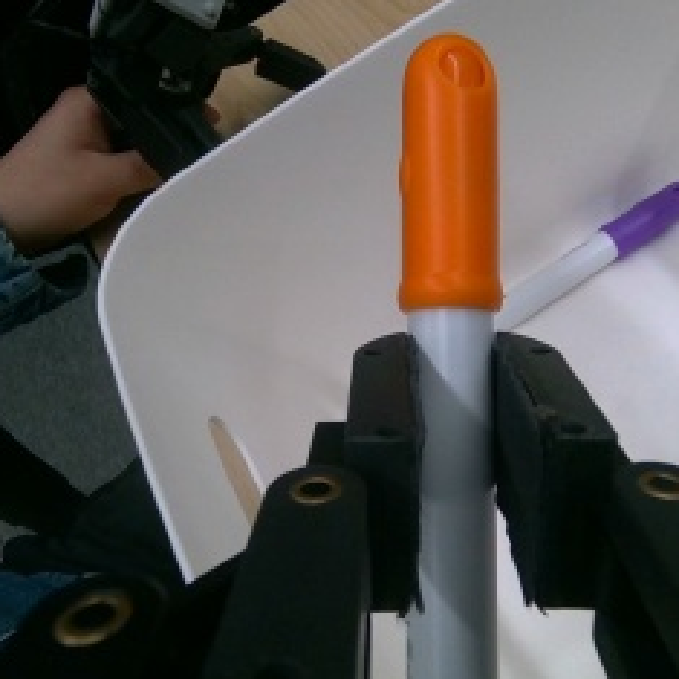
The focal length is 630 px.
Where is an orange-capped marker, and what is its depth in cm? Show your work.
Pixel: (446, 166)
Endpoints: (450, 36), (450, 304)
Size in pixels = 304 - 36 = 268 px
Physical size ≈ 4.1 cm
Distance = focal length * physical size / size in pixels = 630 * 4.1 / 268 = 9.6 cm
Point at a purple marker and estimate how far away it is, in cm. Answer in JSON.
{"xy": [651, 218], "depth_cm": 28.0}
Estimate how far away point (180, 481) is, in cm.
14.7
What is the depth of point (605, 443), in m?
0.07
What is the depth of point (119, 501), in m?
0.41
